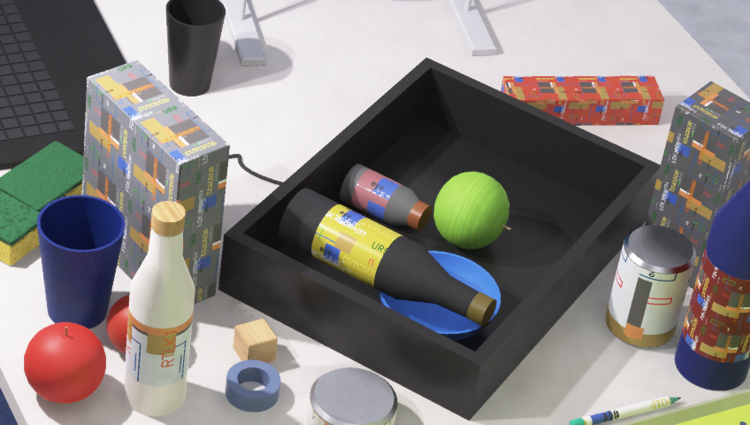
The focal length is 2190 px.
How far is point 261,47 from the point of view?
256.2 centimetres

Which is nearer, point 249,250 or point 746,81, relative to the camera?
point 249,250

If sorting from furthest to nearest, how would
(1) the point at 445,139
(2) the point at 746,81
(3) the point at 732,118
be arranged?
(2) the point at 746,81 → (1) the point at 445,139 → (3) the point at 732,118

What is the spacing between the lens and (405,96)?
2435 mm

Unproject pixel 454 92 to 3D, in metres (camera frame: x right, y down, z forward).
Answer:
(0.089, -0.135, 2.463)

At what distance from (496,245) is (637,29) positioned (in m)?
0.482

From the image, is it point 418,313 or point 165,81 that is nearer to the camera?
point 418,313

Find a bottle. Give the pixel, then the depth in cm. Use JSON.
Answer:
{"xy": [377, 256], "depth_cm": 218.0}

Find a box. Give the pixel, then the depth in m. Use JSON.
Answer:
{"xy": [701, 165], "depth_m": 2.254}

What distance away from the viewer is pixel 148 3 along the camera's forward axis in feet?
8.610

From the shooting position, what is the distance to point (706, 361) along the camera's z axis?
2200mm

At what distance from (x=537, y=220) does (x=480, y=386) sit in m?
0.318

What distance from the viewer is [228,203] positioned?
2356 mm

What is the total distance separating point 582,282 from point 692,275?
4.96 inches

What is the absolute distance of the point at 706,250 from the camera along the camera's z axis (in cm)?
215.2

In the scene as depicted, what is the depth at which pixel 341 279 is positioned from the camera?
7.475ft

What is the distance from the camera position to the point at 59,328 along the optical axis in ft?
6.805

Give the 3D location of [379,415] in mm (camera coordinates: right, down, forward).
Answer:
(5, 193, 2086)

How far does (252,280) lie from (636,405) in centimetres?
40.4
